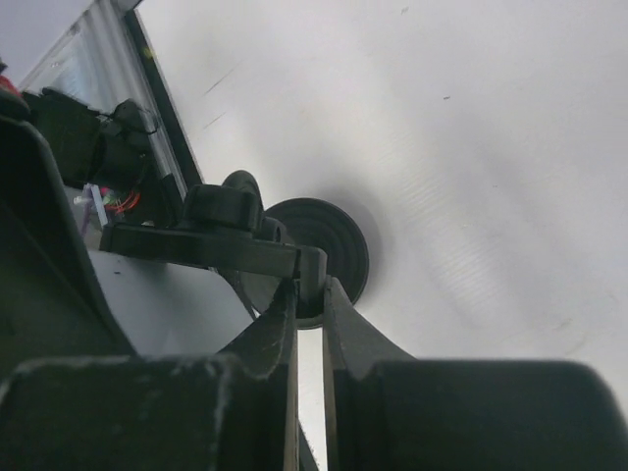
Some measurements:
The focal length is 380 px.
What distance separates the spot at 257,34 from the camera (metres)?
0.436 m
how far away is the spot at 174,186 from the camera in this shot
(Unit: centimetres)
45.2 cm
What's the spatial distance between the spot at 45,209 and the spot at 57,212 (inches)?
0.1 in
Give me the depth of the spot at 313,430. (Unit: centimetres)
34.0 cm
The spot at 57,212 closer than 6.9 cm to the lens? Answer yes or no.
no
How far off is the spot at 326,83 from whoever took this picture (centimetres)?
38.7 cm
